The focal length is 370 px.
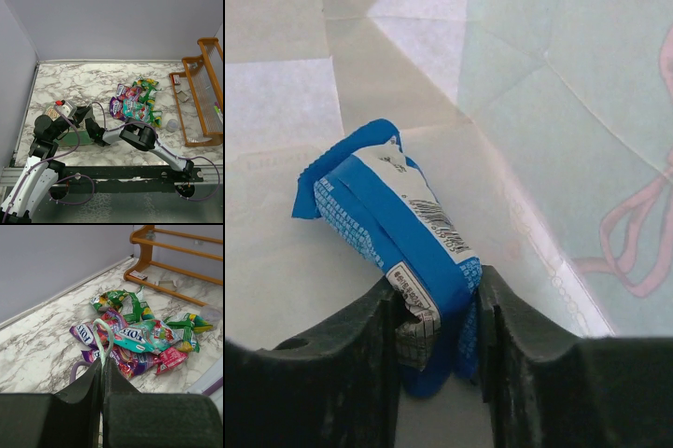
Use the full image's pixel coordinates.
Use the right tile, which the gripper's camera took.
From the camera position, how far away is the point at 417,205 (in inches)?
5.04

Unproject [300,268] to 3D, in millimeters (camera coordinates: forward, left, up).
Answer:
(157, 63, -19)

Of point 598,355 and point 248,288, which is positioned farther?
point 248,288

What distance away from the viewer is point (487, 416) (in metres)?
0.092

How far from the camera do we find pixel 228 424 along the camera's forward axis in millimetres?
34

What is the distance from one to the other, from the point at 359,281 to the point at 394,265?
1.72 inches

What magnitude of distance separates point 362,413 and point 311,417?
0.059 ft

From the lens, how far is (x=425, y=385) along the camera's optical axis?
122 mm

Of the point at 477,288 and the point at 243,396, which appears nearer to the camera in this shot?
the point at 243,396

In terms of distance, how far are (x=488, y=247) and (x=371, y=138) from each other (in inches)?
2.65

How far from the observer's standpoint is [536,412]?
5.2 centimetres

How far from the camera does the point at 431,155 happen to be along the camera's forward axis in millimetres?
193

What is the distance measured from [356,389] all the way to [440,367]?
61 millimetres

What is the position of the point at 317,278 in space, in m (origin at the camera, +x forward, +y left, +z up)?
(0.154, 0.055, -0.023)

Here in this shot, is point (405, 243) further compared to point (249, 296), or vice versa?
point (249, 296)

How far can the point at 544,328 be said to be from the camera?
0.268ft

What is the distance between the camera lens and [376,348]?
77mm
